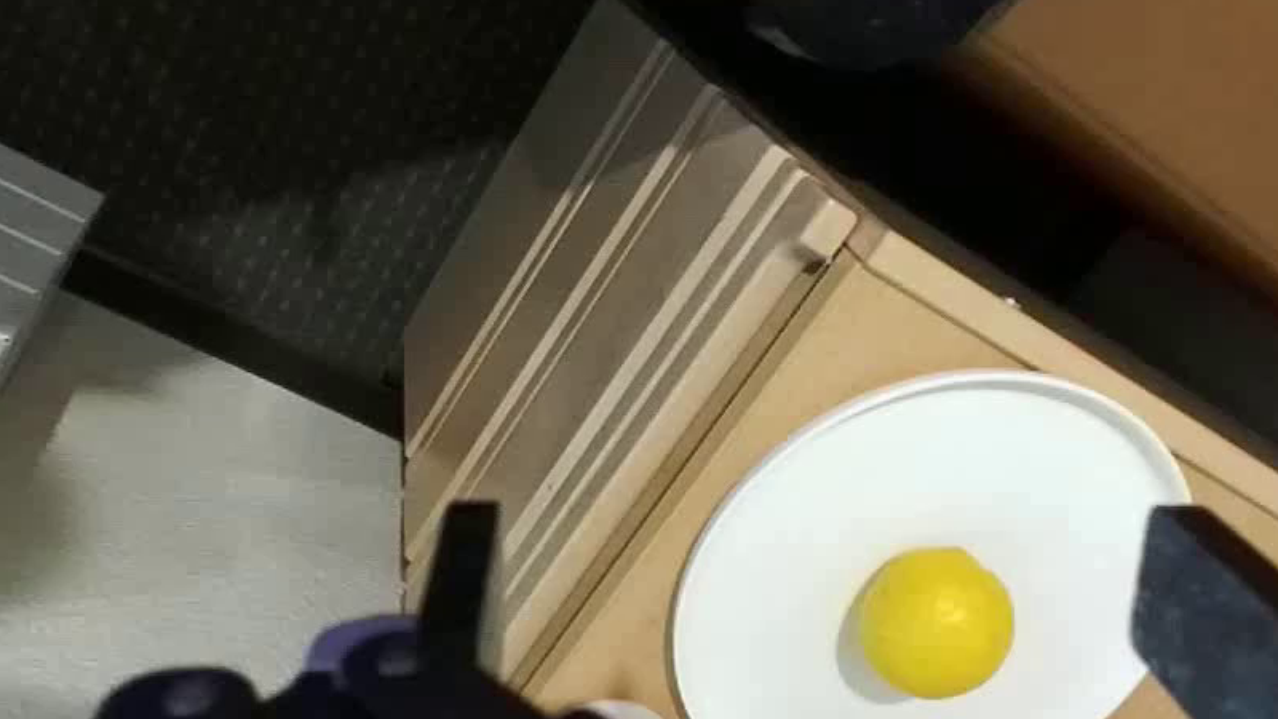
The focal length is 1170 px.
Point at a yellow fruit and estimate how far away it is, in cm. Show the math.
Location: (935, 622)
Edge pixels: (875, 570), (991, 676)
Apparent span = √((991 - 875)² + (676 - 570)²) = 157 px
Real span ≈ 7.6 cm
Distance from the camera = focal length × real span / apparent span = 1170 × 7.6 / 157 = 56.6 cm
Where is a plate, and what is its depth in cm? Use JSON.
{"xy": [943, 467], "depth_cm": 55.3}
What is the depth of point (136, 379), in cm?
107.4
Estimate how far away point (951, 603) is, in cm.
56.0
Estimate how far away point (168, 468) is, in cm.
98.8
